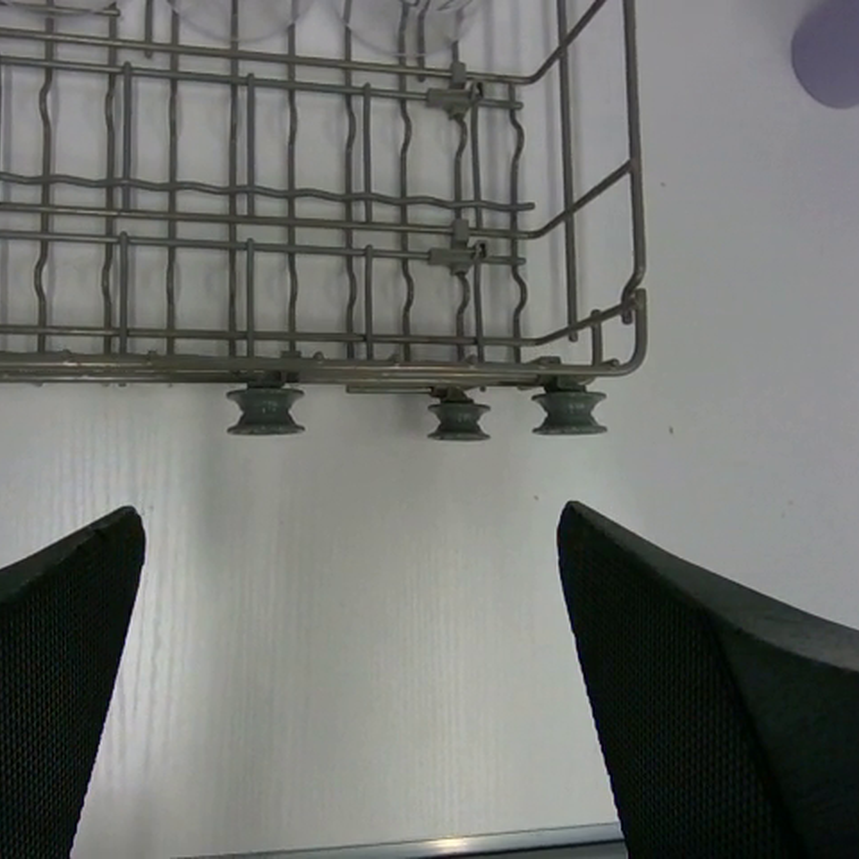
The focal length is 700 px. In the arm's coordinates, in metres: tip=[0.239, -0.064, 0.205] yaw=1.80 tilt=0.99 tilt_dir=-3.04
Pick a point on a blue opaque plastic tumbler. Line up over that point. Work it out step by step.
Blue opaque plastic tumbler: pixel (852, 49)
Spot straight below the gripper: (277, 510)
Error right in the picture ≈ 0.301 m
Error up in the picture ≈ 0.242 m
Picture right, in the arm's axes = (cos(yaw), sin(yaw)) = (cos(1.80), sin(1.80)) = (-0.227, 0.974)
Picture up, in the arm's axes = (-sin(yaw), cos(yaw)) = (-0.974, -0.227)
Move = error right × picture right + error up × picture up = 0.301 × (-0.227, 0.974) + 0.242 × (-0.974, -0.227) = (-0.304, 0.238) m
Target = tip + move = (0.239, -0.064) + (-0.304, 0.238) = (-0.065, 0.174) m
Length of the move = √((-0.304)² + 0.238²) = 0.386 m
Lined up to begin with (within 0.02 m)? 0.386 ≥ 0.02, so no
